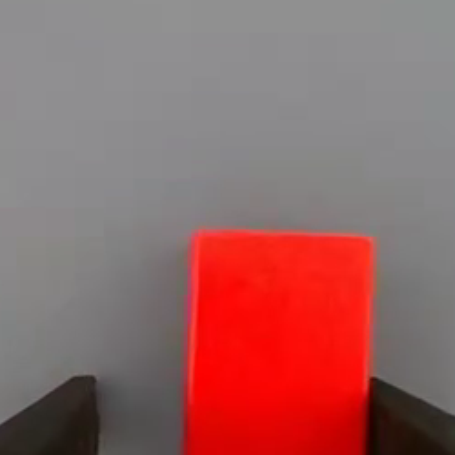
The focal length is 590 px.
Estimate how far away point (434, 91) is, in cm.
11.0
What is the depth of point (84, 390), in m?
0.101
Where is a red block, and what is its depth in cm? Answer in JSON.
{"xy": [281, 284], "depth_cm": 9.3}
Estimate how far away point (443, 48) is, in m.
0.110
